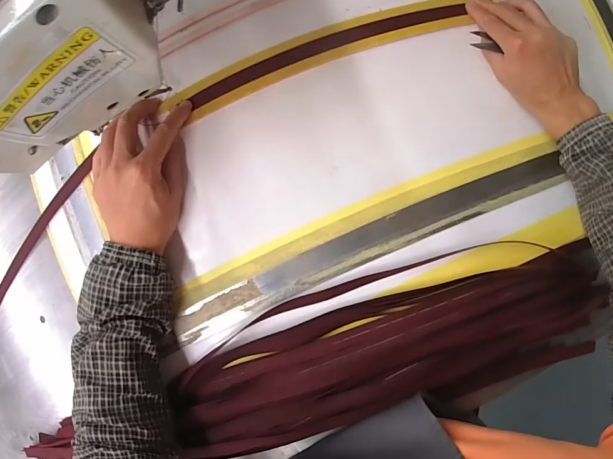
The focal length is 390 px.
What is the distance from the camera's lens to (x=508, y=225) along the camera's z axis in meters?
0.383

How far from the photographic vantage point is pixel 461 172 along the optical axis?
14.41 inches

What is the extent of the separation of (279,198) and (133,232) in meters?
0.144

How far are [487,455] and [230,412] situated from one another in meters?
0.257

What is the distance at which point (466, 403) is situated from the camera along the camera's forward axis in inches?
14.90

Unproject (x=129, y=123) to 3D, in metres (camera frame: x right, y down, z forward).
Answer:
(-0.170, -0.105, 0.328)

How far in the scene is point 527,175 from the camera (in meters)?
0.370

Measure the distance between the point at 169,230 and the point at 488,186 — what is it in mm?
327

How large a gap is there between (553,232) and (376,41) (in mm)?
284

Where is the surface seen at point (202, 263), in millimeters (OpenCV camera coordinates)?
(-107, 32, 384)

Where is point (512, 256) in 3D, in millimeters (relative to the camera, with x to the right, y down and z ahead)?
(221, 24, 373)

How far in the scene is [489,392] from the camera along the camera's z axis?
38.2 centimetres

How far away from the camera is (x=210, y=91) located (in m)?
0.363

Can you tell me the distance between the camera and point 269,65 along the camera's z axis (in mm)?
361

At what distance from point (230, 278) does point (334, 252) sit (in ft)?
0.354

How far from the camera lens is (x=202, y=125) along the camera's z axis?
368 millimetres

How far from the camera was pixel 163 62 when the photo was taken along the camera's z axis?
36.6cm

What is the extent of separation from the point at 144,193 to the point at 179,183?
45 mm
